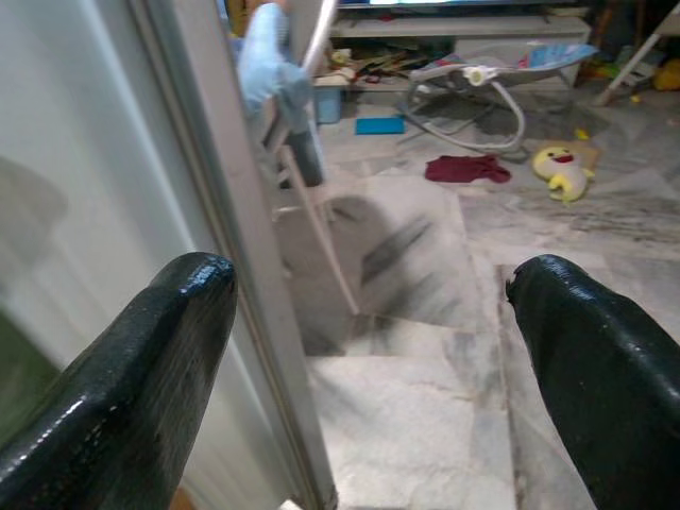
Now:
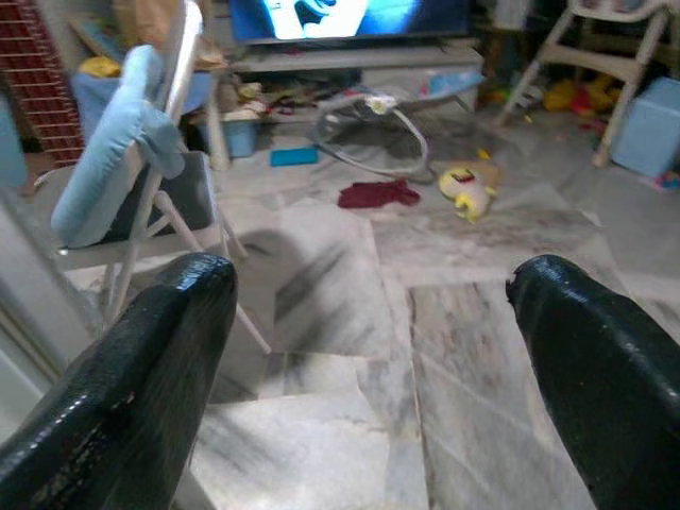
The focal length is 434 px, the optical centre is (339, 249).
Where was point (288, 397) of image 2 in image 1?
[375, 358]
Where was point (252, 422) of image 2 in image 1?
[340, 376]
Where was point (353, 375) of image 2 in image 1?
[439, 344]
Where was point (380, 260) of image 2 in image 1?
[468, 236]
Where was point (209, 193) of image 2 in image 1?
[318, 153]
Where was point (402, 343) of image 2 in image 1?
[489, 319]
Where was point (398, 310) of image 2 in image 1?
[486, 286]
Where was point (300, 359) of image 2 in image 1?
[386, 323]
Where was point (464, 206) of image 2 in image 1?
[559, 187]
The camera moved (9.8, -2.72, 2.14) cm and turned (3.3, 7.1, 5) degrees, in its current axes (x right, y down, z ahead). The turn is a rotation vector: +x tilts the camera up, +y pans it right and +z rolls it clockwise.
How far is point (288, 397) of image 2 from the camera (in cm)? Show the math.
Match in image 1: (375, 358)
Lens distortion: small
With the camera's turn undone = (375, 358) rotated by (-3.3, -7.1, -5) degrees = (332, 383)
Shift in x = 332 − 288 = 44 px
Pixels from centre = 332 − 339 = -7 px
Depth = (focal length × move right − pixels from centre × move ahead) / shift = (434 × 9.8 − (-7) × 2.14) / 44 = (4253.2 − (-14.98)) / 44 = 4268.18 / 44 = 97.0 cm
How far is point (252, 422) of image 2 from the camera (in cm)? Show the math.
Match in image 1: (340, 376)
Lens distortion: small
With the camera's turn undone = (340, 376) rotated by (-3.3, -7.1, -5) degrees = (298, 406)
Shift in x = 298 − 252 = 46 px
Pixels from centre = 298 − 339 = -41 px
Depth = (focal length × move right − pixels from centre × move ahead) / shift = (434 × 9.8 − (-41) × 2.14) / 46 = (4253.2 − (-87.74)) / 46 = 4340.94 / 46 = 94.4 cm
